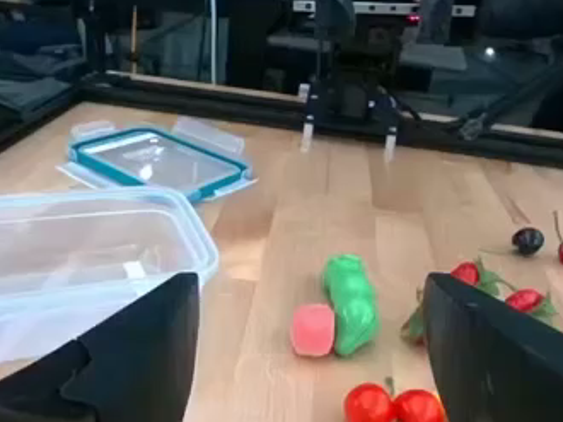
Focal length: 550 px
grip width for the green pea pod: 3 cm
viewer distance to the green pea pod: 35 cm
